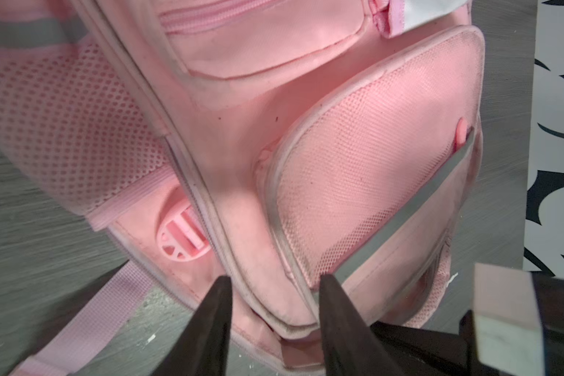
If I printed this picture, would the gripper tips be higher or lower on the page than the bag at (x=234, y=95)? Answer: lower
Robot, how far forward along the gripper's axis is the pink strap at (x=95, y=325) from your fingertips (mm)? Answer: 37 mm
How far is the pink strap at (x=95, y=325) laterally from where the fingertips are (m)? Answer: left 0.116 m
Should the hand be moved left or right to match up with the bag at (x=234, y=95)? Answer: left
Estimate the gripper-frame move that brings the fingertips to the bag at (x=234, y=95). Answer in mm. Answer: left 15 mm / up 61 mm / forward 42 mm
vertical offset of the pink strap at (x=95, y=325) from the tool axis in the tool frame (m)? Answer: down 0.081 m
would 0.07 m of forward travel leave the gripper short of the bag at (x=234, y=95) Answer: no
